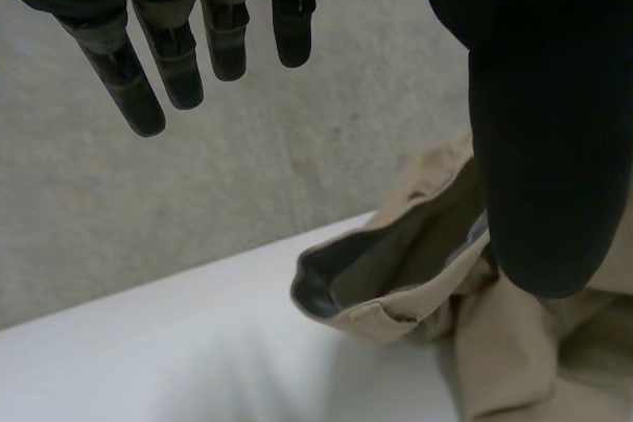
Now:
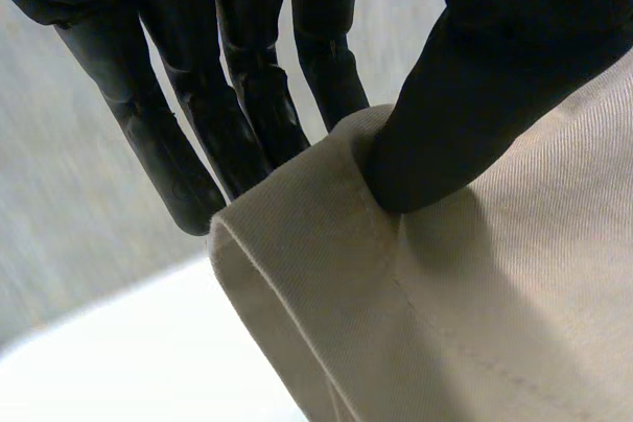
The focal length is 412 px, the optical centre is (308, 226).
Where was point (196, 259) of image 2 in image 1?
[174, 274]
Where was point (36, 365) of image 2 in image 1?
out of view
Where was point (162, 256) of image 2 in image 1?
[137, 266]
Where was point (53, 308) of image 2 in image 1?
[7, 310]
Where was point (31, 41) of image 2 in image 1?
[28, 19]
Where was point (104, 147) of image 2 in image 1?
[90, 141]
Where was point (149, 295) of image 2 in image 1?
[116, 306]
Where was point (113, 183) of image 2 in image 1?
[94, 180]
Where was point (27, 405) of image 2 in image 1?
out of view
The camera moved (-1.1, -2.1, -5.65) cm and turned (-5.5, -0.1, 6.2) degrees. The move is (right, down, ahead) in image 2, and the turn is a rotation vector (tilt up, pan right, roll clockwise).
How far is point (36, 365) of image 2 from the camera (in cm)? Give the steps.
In image 1: out of view, so can't triangulate
Depth ≈ 56.8 cm
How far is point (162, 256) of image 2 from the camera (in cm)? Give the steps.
In image 1: (137, 266)
Lens distortion: small
Corrected for the turn = (137, 266) rotated by (5.5, 0.1, -6.2) degrees = (142, 244)
Disparity in x = 142 - 162 = -20 px
Pixels from centre = 142 - 308 = -166 px
Depth = (focal length × move right - pixels from centre × move ahead) / disparity = (412 × (-1.1) - (-166) × (-5.65)) / (-20) = (-453.2 - 937.9) / (-20) = -1391.1 / (-20) = 69.6 cm
